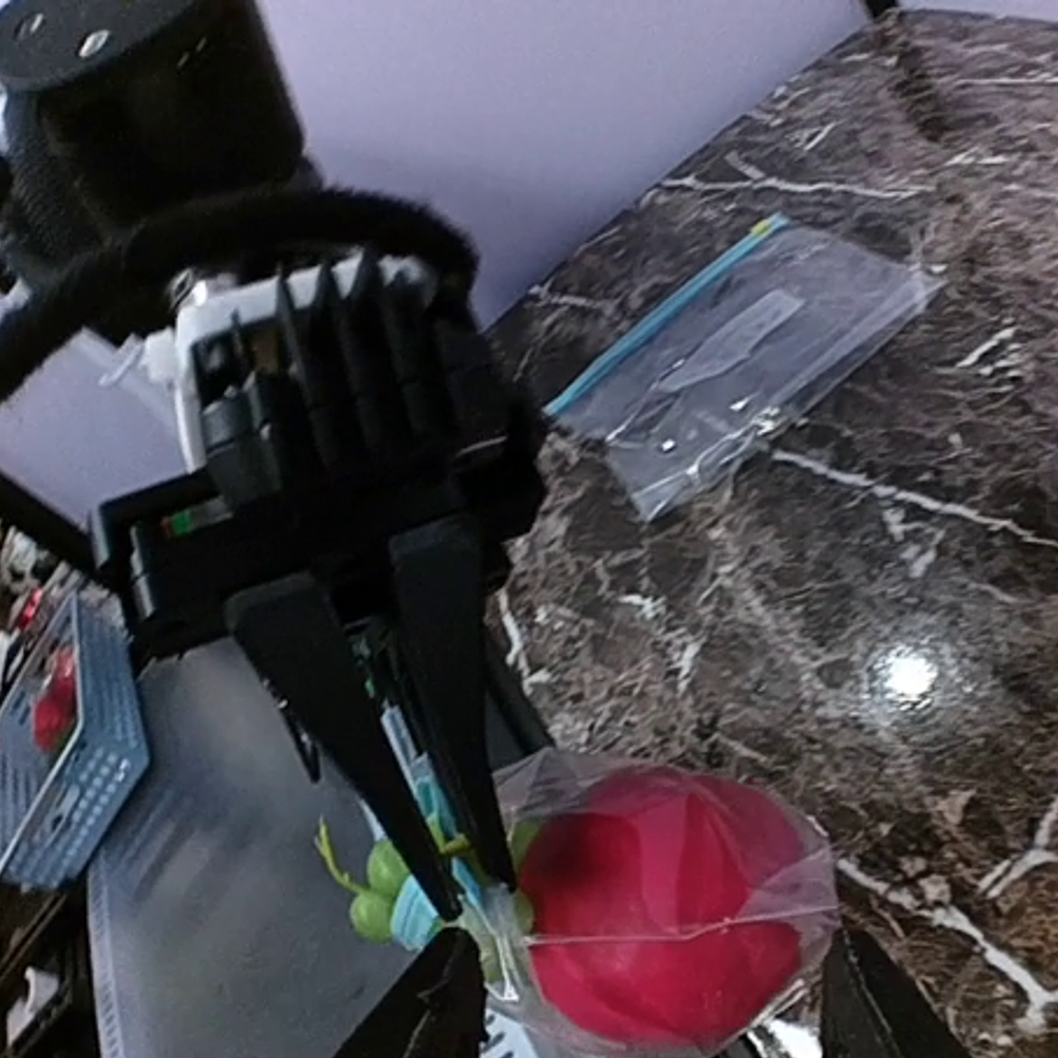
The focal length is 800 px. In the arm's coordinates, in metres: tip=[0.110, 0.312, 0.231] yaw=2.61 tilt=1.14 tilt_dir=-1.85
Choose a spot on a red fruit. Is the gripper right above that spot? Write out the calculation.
Red fruit: at (664, 853)
Where the gripper would land: (938, 1015)
Gap right in the picture ≈ -0.029 m
Gap up in the picture ≈ 0.033 m
Picture right, in the arm's axes = (cos(yaw), sin(yaw)) = (cos(2.61), sin(2.61)) = (-0.862, 0.507)
Picture up, in the arm's axes = (-sin(yaw), cos(yaw)) = (-0.507, -0.862)
Move = gap right · picture right + gap up · picture up = -0.029 · (-0.862, 0.507) + 0.033 · (-0.507, -0.862) = (0.008, -0.043) m
New position = tip + move = (0.110, 0.312) + (0.008, -0.043) = (0.118, 0.269) m
Length of the move = √(0.008² + (-0.043)²) = 0.044 m
Lined up (within 0.02 m)? 0.044 ≥ 0.02, so no
